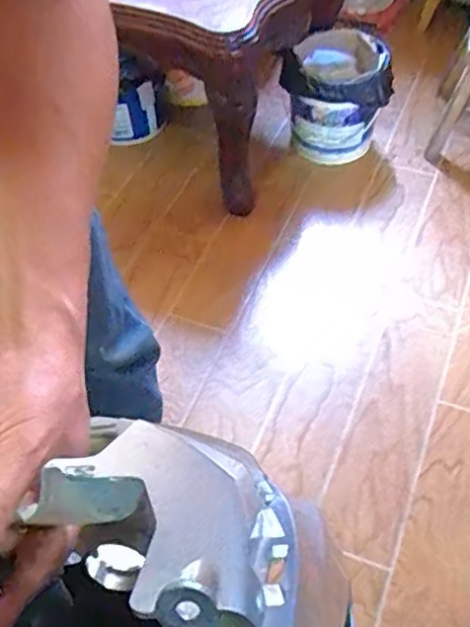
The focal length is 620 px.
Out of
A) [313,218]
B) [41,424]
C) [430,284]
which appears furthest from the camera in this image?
[313,218]

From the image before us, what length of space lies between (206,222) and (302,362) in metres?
0.499

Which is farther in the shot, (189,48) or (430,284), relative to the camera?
(430,284)

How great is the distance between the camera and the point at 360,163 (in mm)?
1603

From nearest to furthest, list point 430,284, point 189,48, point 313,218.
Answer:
point 189,48
point 430,284
point 313,218

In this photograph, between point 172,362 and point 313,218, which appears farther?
point 313,218

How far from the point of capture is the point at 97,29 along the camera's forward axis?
38.6 centimetres

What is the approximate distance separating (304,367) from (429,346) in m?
0.268

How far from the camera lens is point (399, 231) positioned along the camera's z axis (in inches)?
58.05

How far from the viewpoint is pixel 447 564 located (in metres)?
1.024

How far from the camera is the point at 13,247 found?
0.350m

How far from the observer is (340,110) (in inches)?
55.83

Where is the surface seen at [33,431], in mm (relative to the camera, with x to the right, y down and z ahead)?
(-95, 56, 295)

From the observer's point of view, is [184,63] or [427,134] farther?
[427,134]

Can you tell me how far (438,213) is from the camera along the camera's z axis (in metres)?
1.505

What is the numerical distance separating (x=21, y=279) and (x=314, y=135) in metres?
1.282

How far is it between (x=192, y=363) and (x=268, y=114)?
73.7cm

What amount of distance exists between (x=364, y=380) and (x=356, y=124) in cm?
60.7

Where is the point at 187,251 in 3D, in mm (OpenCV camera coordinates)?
(-119, -156, 1586)

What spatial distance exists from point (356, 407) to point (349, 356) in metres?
0.127

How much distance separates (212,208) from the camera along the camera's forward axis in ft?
5.329

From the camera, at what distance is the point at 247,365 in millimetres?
1301

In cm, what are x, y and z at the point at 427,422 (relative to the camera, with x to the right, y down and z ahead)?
(37.7, 21.3, 119.4)
